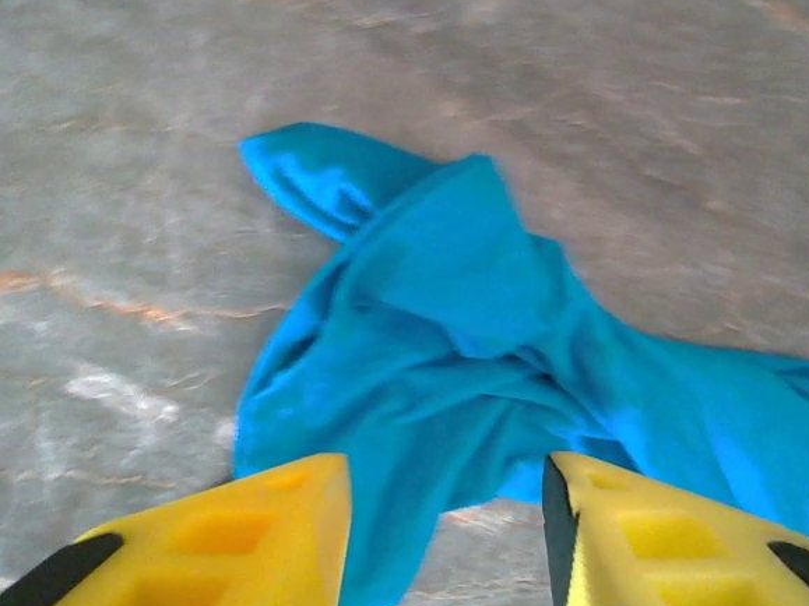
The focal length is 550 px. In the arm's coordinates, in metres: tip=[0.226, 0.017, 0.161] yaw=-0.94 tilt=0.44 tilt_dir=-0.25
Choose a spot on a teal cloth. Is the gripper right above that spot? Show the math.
Teal cloth: pixel (445, 355)
Spot straight below the gripper: (338, 316)
Offset right in the picture ≈ 0.048 m
Offset up in the picture ≈ -0.026 m
Picture right, in the arm's axes = (cos(yaw), sin(yaw)) = (cos(-0.94), sin(-0.94)) = (0.590, -0.808)
Picture up, in the arm's axes = (-sin(yaw), cos(yaw)) = (0.808, 0.590)
Move = offset right × picture right + offset up × picture up = 0.048 × (0.590, -0.808) + (-0.026) × (0.808, 0.590) = (0.007, -0.054) m
Goal = tip + move = (0.226, 0.017) + (0.007, -0.054) = (0.233, -0.037) m
Length of the move = √(0.007² + (-0.054)²) = 0.054 m
Lined up (within 0.02 m)? 0.054 ≥ 0.02, so no
